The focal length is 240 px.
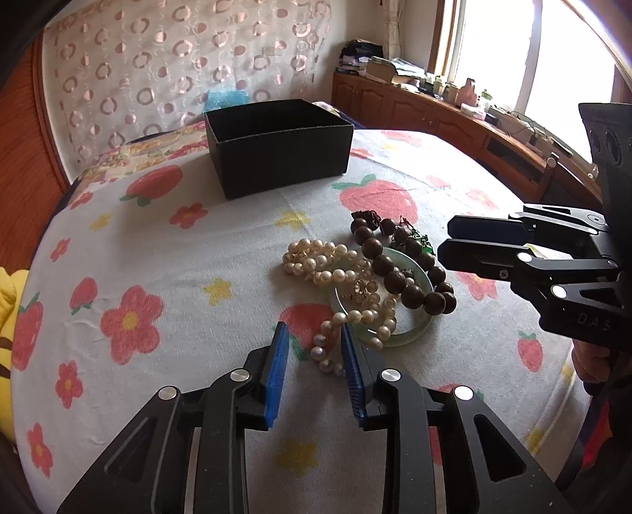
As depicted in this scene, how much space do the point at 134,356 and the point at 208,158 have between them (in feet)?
0.79

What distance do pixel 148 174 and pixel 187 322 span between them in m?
0.23

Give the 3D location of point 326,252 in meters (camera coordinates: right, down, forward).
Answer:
(0.006, -0.010, 0.152)

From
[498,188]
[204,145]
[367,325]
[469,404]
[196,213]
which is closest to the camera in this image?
[469,404]

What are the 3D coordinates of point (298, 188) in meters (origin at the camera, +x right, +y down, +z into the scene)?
(-0.016, -0.076, 0.220)

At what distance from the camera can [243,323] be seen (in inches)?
5.21

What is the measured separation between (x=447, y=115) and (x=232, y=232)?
1.46 m

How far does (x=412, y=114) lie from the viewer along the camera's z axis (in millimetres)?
1251

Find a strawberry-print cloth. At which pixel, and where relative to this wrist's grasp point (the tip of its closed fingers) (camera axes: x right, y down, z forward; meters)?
(157, 253), offset (-0.122, -0.047, 0.028)

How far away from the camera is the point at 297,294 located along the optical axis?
5.80 inches

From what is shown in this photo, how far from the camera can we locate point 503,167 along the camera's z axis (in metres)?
0.88

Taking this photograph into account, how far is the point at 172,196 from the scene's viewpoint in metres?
0.20

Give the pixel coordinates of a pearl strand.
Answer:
[327,269]

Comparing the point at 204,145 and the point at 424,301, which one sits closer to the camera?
the point at 424,301

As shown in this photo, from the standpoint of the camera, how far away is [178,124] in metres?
1.46

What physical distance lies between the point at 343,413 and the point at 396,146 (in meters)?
0.35

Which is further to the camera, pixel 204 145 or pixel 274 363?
pixel 204 145

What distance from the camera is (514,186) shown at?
87.0cm

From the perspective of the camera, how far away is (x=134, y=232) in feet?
0.56
